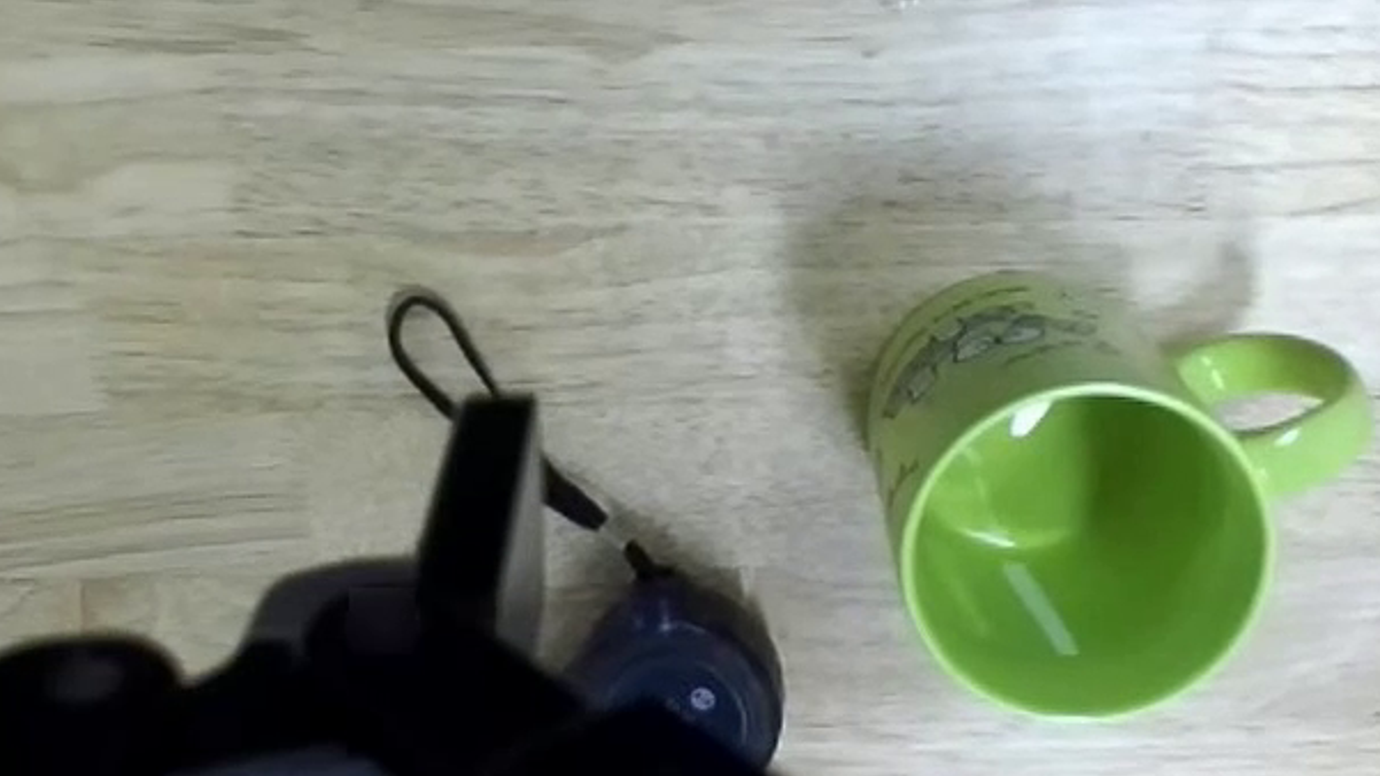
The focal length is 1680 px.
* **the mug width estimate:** 9 centimeters
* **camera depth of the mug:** 47 centimeters
